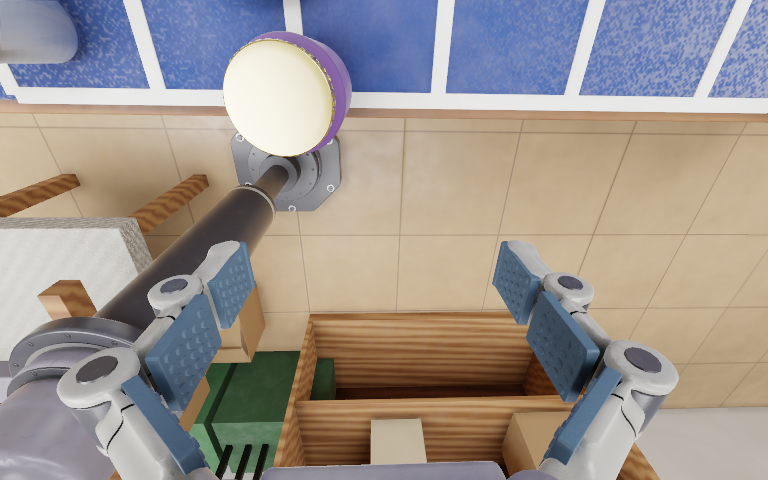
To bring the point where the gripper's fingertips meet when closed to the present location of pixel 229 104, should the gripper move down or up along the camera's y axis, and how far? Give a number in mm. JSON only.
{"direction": "up", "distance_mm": 105}

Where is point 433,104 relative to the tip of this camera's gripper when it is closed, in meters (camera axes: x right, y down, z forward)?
(0.058, -0.158, 0.210)

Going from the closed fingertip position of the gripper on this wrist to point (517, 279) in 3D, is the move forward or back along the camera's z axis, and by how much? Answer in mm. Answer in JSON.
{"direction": "back", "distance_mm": 19}

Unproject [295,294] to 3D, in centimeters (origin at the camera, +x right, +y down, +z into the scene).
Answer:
(-39.2, 24.1, 141.2)

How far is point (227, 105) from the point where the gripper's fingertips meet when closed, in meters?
0.171

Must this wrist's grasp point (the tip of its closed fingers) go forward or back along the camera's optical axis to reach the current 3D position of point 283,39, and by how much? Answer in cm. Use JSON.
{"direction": "forward", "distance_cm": 8.8}

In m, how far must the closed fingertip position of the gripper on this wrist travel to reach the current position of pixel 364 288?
1.288

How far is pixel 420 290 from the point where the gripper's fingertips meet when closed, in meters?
1.314

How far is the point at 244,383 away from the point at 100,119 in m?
1.138

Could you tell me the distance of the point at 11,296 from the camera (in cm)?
78.4

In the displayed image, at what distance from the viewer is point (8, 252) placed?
72.4 cm

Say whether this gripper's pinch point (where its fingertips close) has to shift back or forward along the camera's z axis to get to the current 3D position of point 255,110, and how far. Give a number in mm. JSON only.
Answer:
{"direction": "forward", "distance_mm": 87}

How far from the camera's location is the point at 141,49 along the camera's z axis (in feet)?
1.035

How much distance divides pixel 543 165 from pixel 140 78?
1185mm

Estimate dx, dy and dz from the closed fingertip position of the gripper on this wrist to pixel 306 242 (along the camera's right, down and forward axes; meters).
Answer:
(-0.309, 0.000, 1.146)

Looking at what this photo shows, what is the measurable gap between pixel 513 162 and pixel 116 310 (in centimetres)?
116.5

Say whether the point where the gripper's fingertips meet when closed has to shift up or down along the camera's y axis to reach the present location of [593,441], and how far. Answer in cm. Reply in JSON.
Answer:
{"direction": "down", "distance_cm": 3.1}

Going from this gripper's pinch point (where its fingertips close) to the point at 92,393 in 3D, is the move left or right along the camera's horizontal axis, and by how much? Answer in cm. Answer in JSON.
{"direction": "left", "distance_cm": 6.0}

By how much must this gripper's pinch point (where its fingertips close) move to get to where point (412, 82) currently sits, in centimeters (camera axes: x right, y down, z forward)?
(3.4, -17.8, 20.0)

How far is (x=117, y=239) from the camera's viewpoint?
0.718 m
